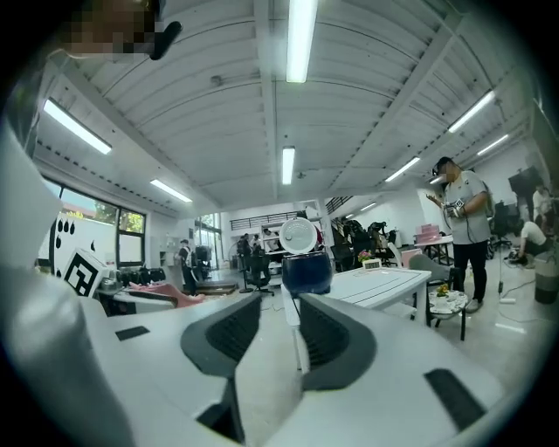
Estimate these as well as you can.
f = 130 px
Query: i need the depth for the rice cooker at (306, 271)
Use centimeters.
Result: ~62.1 cm
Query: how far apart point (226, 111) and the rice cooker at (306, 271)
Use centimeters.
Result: ~208.5 cm
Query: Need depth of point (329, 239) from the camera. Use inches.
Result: ~161.4 in
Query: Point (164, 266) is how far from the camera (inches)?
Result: ~117.9 in
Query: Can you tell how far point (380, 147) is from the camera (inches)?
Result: ~88.8 in
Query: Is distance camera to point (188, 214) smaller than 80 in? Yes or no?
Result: no
